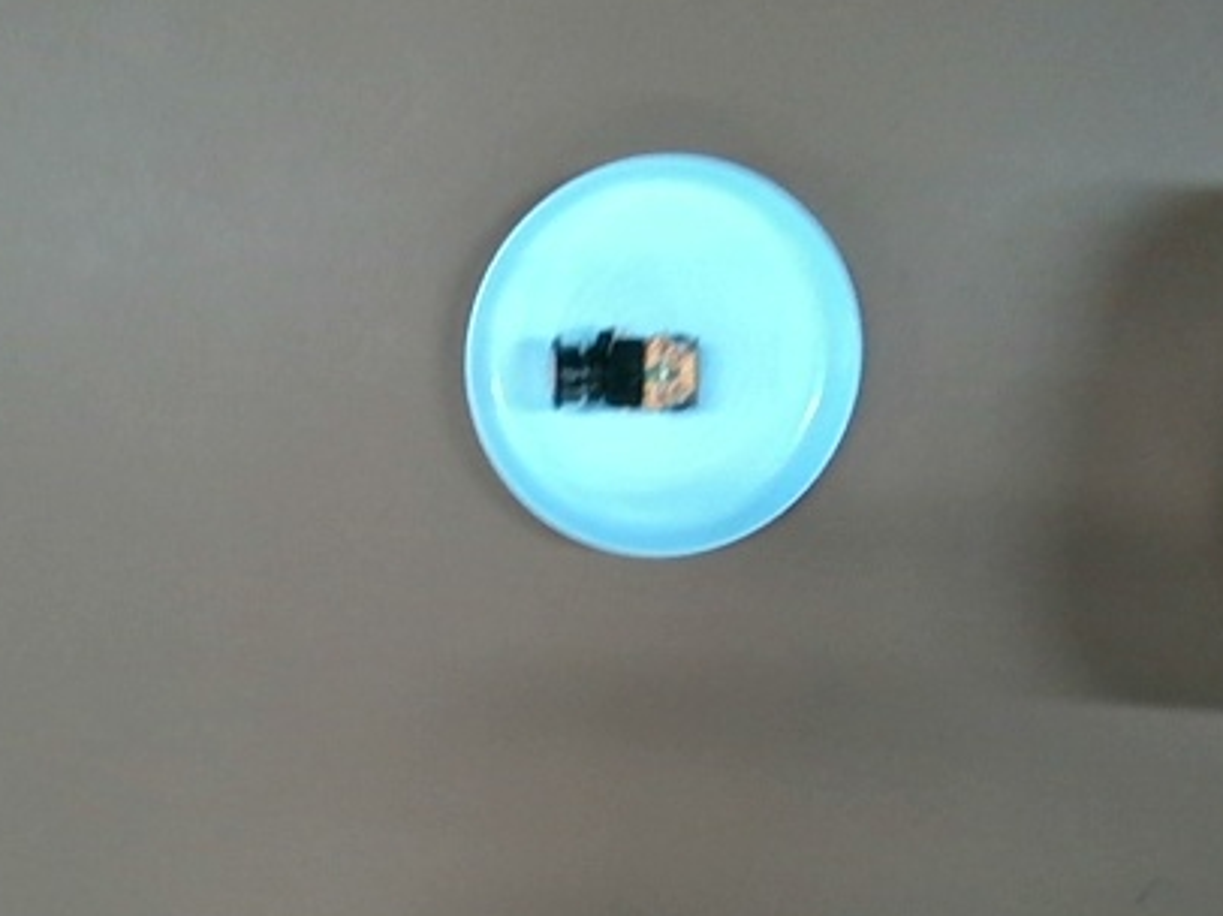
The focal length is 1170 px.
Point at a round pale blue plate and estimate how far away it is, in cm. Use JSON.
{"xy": [649, 245], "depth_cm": 55.4}
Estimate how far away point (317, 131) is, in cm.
54.7
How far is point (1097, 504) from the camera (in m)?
0.582
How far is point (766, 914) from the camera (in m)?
0.626
